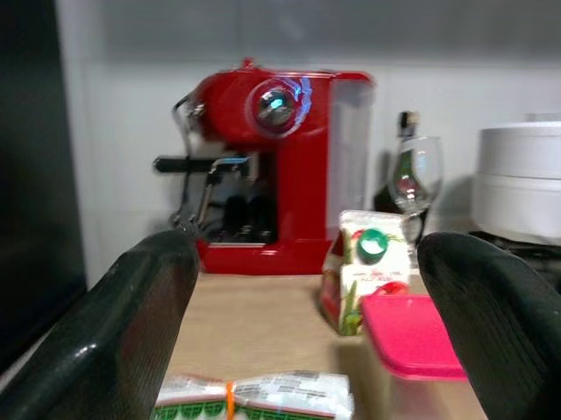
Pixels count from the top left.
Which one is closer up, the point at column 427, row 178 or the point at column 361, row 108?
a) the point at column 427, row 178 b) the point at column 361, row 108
b
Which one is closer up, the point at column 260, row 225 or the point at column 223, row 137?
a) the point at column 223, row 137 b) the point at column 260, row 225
a
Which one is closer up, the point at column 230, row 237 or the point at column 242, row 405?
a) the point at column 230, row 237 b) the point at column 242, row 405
b
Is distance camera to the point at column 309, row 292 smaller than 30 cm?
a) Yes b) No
b
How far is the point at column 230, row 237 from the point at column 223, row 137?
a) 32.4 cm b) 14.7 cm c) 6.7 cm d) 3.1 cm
b
